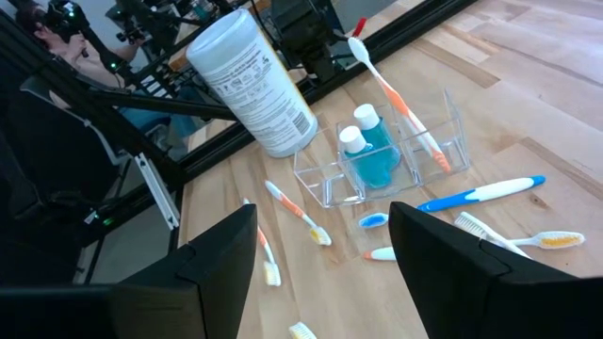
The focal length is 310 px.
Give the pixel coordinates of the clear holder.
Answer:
(391, 151)

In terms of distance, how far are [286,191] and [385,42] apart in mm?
335

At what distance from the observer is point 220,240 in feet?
0.252

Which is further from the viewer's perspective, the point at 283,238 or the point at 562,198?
the point at 283,238

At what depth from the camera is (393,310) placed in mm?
283

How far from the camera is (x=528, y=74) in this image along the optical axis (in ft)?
1.236

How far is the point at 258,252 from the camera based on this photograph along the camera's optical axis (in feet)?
1.342

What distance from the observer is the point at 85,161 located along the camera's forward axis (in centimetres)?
271.9

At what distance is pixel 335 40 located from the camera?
0.553 m

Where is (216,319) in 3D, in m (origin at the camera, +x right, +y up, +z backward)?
(-0.019, -0.036, -0.071)

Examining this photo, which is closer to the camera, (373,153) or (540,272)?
(540,272)

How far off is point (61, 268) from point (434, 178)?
2670 mm

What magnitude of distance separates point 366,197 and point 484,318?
317 millimetres

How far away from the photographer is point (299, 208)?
0.423m

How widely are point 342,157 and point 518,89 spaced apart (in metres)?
0.236

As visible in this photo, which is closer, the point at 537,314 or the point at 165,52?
the point at 537,314

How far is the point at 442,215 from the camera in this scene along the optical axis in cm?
31.7

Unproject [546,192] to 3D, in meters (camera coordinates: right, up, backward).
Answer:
(0.229, -0.025, -0.281)
